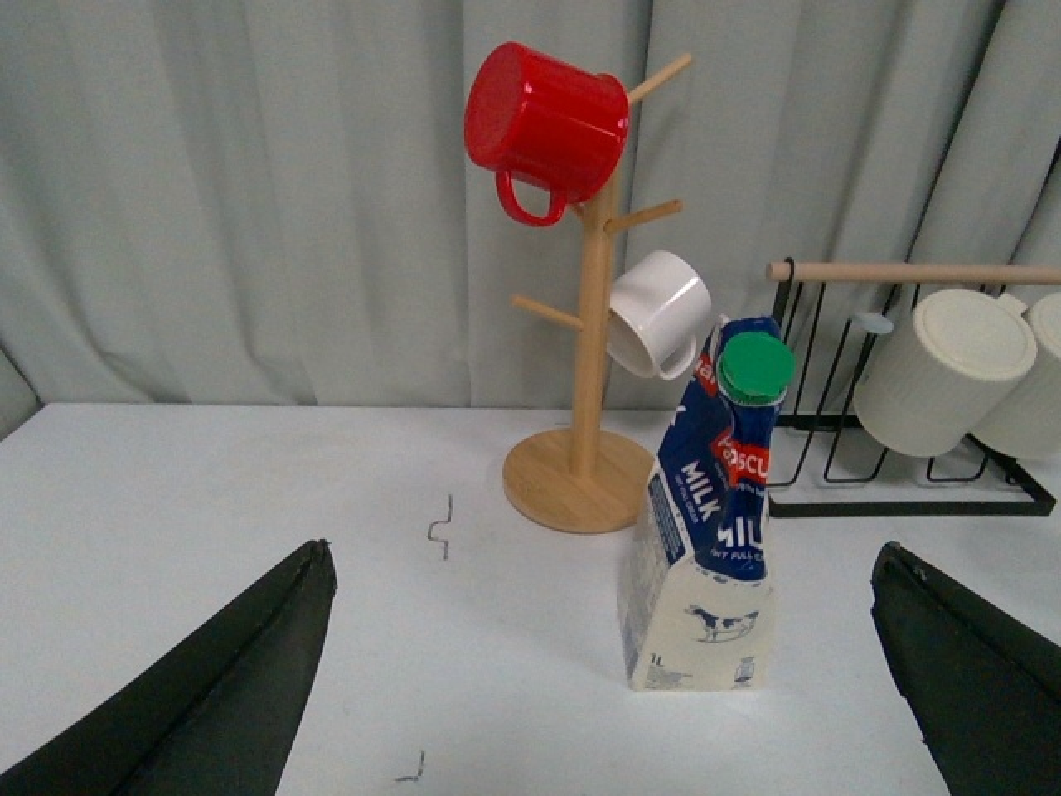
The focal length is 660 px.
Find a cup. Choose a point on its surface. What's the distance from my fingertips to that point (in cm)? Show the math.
Where the fingertips would meet: pixel (588, 547), depth: about 10.2 cm
Cup: pixel (660, 299), depth: about 47.0 cm
Ahead = object depth - fingertip depth = 47.0 - 10.2 = 36.8 cm
Right of the fingertips: about 8.4 cm
Down from the fingertips: about -9.8 cm
Distance = sqrt(ahead^2 + right^2 + down^2) = sqrt(36.8^2 + 8.4^2 + (-9.8)^2) = 39.0 cm
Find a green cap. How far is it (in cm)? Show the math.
Pixel: (756, 364)
Edge pixels: (718, 368), (793, 368)
Size in pixels = 793 - 718 = 75 px
Real size: about 3.1 cm
Depth = focal length * real size / size in pixels = 660 * 3.1 / 75 = 27.3 cm
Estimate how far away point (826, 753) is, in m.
0.346
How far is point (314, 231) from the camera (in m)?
0.511
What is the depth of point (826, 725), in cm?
35.9
